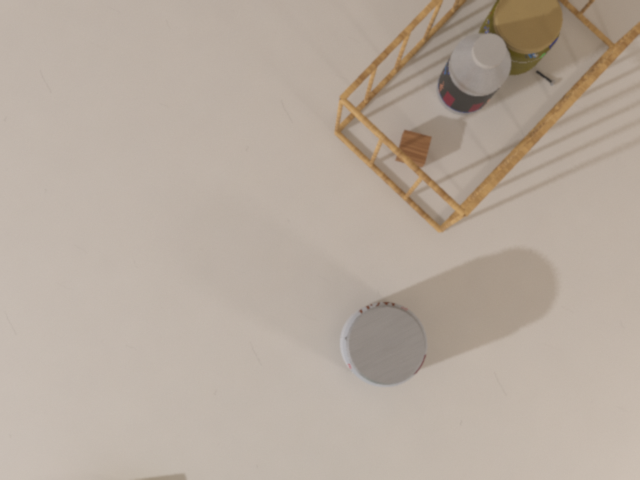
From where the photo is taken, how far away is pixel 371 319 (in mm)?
1047

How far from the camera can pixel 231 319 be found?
3.774 feet

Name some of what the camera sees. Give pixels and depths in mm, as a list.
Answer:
- bottle [473, 73]: 1031 mm

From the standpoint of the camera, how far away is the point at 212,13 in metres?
1.17

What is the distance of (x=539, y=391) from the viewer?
3.769ft

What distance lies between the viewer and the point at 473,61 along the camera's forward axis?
1.02 metres

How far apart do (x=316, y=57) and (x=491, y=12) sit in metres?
0.19

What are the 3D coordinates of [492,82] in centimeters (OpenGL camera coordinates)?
(16.3, 14.9, -104.1)

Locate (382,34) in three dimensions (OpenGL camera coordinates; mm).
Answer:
(67, 220, -1175)

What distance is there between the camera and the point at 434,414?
3.759 ft

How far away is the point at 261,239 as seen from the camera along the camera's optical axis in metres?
1.16

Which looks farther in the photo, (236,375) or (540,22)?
(236,375)

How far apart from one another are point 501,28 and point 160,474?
0.57m

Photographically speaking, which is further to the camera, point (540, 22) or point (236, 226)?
point (236, 226)

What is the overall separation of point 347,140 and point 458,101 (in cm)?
12.6

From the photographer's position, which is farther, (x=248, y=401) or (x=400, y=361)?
(x=248, y=401)

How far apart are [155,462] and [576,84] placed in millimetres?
594

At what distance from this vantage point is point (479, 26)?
117.7 cm
